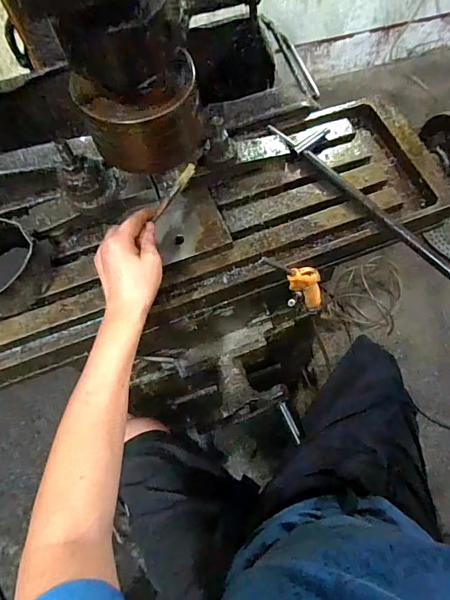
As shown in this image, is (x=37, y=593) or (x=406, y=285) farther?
(x=406, y=285)

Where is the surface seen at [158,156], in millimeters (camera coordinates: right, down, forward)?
(-73, -161, 468)

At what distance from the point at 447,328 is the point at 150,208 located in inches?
52.98

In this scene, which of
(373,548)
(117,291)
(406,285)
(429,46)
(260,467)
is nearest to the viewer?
(373,548)

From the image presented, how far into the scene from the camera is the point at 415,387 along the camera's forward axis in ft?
4.413

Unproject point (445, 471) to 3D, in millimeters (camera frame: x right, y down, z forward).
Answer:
(699, 545, 1238)

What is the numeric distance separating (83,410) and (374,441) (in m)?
0.411

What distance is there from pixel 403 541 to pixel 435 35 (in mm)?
2318

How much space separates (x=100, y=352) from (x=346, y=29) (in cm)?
193.5

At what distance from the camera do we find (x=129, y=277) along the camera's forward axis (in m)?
0.426

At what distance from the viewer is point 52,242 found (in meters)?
0.573

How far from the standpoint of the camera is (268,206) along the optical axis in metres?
0.577

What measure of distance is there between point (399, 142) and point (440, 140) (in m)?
0.129

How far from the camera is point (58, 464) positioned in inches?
13.78

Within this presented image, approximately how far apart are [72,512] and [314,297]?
1.427ft

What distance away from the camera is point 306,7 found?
1.593 m

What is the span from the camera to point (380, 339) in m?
1.242

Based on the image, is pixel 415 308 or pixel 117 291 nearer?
pixel 117 291

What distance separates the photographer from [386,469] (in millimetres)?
563

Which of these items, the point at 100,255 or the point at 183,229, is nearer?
the point at 100,255

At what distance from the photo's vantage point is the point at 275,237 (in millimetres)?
558

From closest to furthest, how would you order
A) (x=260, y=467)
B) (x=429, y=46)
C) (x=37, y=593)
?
(x=37, y=593), (x=260, y=467), (x=429, y=46)

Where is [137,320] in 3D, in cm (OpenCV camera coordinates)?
(-8.7, 2.1, 42.2)
